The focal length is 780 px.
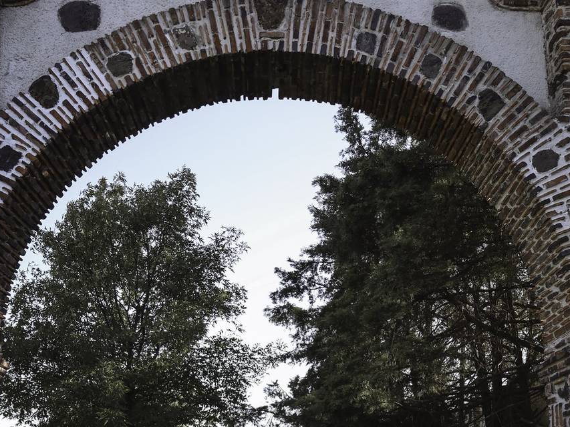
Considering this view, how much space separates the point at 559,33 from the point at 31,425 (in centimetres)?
1129

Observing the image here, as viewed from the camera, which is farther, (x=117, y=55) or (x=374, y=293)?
(x=374, y=293)

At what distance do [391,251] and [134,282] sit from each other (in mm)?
5680

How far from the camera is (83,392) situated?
42.0ft

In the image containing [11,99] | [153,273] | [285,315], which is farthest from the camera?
[285,315]

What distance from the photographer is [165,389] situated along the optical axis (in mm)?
13907

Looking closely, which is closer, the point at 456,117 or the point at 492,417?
the point at 456,117

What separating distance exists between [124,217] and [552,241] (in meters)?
11.8

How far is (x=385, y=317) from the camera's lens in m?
12.1

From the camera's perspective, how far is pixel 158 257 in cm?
1528

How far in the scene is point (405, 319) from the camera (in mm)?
12366

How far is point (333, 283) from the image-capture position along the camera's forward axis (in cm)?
2022

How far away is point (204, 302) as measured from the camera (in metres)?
14.7

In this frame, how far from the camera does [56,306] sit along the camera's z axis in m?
14.0

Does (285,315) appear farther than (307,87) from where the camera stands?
Yes

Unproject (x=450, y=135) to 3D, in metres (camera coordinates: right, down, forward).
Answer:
(1.19, -0.57, 5.61)

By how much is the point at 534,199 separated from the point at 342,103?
1.61 meters

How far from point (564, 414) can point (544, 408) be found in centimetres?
708

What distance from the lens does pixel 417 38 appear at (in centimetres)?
541

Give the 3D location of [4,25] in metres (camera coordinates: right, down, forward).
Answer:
(-1.99, -1.33, 5.47)

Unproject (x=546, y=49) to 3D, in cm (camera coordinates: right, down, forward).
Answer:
(183, -115, 546)

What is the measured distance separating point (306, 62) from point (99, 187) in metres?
11.6

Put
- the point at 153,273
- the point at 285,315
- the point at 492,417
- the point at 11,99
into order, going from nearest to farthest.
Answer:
the point at 11,99, the point at 492,417, the point at 153,273, the point at 285,315
